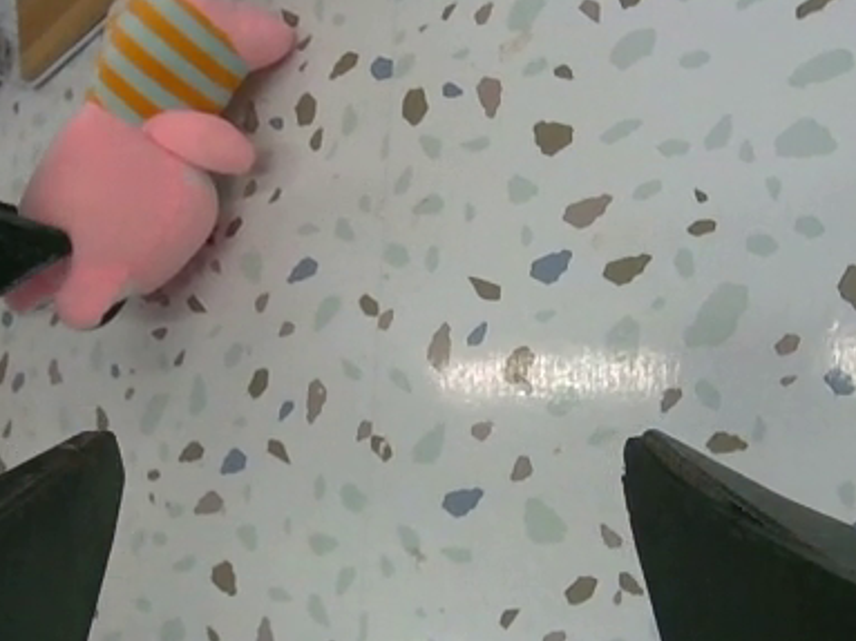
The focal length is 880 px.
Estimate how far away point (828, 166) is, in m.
0.301
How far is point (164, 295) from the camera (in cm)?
50.1
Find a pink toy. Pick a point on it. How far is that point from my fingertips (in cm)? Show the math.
Where the fingertips would meet: pixel (367, 447), depth ≈ 14.9 cm
Pink toy: pixel (121, 182), depth ≈ 42.8 cm
Forward = object depth - fingertip depth = 42.8 - 14.9 = 27.9 cm
Right of the fingertips ≈ -12.2 cm
Down from the fingertips ≈ -9.6 cm
Straight-line distance = sqrt(forward^2 + right^2 + down^2) = sqrt(27.9^2 + (-12.2)^2 + (-9.6)^2) = 31.9 cm
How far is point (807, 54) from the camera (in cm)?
31.2
